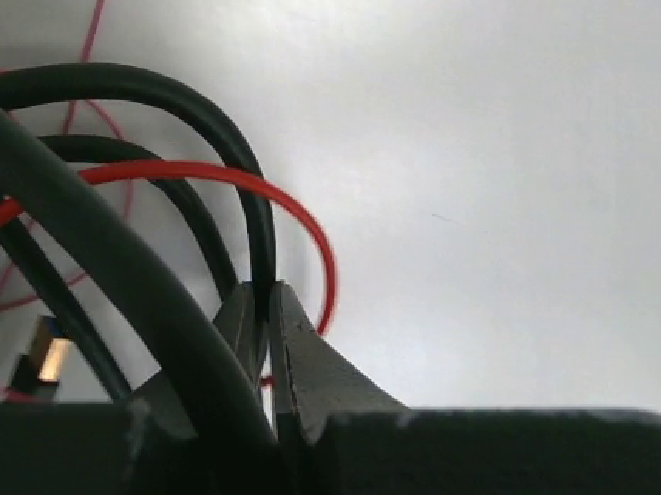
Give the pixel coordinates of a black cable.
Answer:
(128,80)

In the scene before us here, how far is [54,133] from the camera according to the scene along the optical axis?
136 mm

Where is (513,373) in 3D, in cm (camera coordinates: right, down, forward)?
(6.2, 4.3, 21.5)

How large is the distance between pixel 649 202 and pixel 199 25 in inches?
5.92

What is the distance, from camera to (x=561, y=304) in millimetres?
208

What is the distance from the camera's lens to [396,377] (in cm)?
20.0

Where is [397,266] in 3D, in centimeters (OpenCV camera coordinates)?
(1.9, 0.5, 18.2)

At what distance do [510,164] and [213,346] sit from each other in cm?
13.0

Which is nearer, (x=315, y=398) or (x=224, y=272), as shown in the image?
(x=315, y=398)

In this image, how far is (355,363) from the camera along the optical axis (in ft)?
0.632

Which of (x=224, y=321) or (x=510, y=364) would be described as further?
(x=510, y=364)

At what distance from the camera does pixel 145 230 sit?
0.509 feet

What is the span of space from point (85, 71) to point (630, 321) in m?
0.195

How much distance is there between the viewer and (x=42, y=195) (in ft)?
0.217

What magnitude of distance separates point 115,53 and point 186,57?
0.054 ft

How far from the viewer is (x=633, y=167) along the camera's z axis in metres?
0.194

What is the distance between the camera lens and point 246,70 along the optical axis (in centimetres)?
14.5

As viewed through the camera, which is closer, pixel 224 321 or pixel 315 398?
pixel 315 398
